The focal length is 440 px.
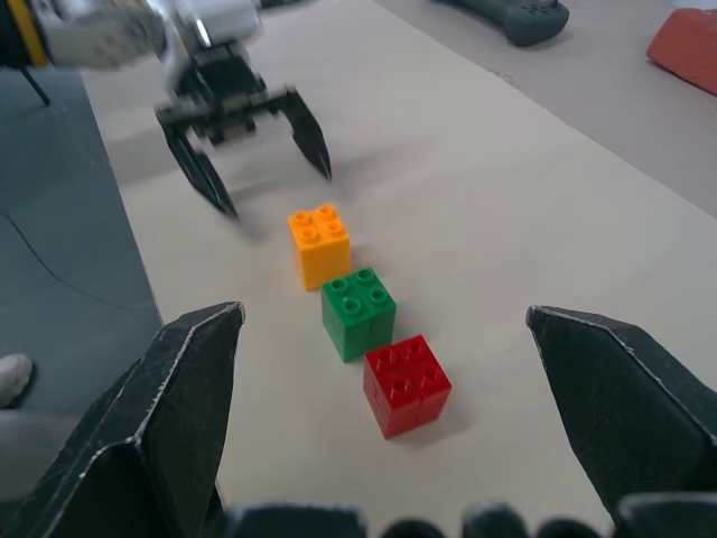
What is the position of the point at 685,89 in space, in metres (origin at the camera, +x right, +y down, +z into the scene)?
(0.346, -0.188, 0.464)

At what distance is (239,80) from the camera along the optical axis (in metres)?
0.288

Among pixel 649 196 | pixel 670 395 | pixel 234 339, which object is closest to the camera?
pixel 670 395

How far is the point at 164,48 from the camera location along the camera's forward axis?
296mm

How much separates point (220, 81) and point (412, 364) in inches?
8.43

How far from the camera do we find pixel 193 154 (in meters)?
0.292

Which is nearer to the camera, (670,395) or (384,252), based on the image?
(670,395)

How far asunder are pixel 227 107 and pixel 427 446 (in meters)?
0.240

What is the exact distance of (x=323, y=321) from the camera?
0.256 m

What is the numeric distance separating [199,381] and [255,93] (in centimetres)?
26.6

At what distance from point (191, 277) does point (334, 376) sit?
0.115 m

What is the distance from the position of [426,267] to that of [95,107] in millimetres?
356

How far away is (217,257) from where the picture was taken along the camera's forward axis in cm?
29.2

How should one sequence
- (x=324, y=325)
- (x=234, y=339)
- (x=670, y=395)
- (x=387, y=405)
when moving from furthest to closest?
1. (x=324, y=325)
2. (x=387, y=405)
3. (x=234, y=339)
4. (x=670, y=395)

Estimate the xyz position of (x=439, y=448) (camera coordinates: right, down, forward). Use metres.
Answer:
(0.040, 0.087, 0.212)

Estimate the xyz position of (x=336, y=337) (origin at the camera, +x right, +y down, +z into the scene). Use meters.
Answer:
(-0.010, 0.038, 0.241)

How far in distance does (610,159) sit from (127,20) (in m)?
0.384

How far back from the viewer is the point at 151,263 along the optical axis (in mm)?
287

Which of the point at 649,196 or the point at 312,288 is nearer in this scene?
the point at 312,288

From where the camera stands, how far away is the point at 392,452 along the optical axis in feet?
0.691

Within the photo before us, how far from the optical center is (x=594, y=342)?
78mm

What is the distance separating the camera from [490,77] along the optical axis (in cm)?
46.9
